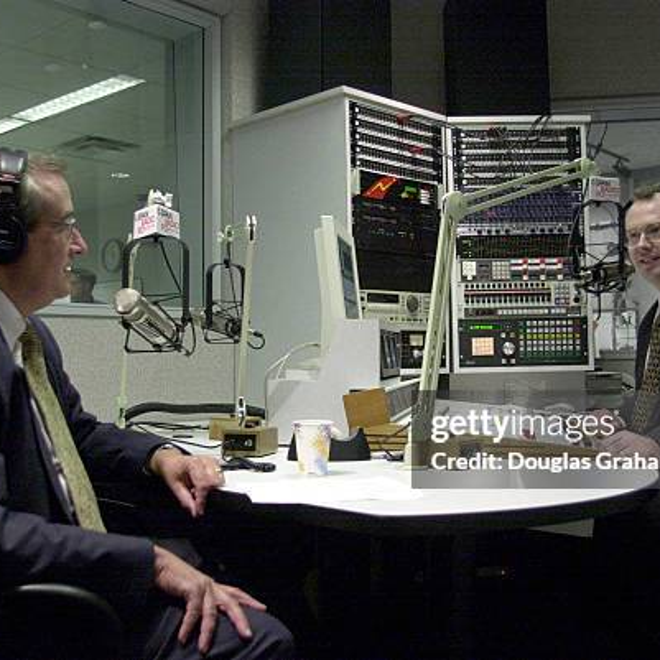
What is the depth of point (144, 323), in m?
1.80
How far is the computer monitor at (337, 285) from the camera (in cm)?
166.1
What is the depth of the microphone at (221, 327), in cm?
219.1
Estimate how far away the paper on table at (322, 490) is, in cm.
116.4
